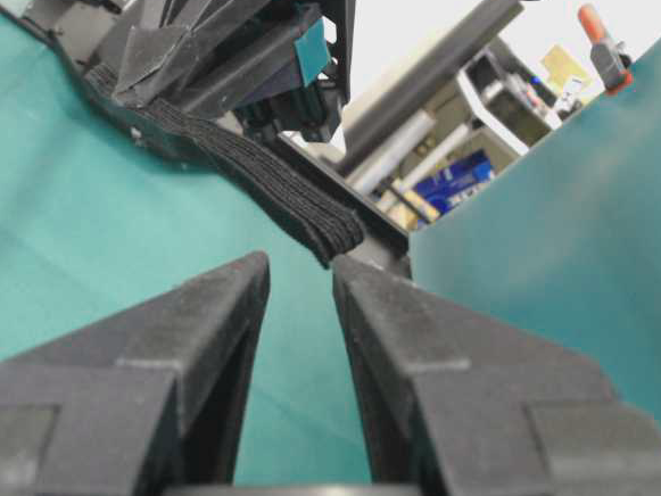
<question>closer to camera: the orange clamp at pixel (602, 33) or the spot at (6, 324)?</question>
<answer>the spot at (6, 324)</answer>
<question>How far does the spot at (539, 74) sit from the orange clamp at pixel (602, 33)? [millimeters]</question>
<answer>2474 mm</answer>
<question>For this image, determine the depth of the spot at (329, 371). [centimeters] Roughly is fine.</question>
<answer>64 cm</answer>
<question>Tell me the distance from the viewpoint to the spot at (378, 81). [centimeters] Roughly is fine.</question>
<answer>331 cm</answer>
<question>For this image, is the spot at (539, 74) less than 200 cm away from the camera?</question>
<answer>nope</answer>
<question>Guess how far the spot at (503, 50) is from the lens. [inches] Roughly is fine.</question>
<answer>124 in</answer>
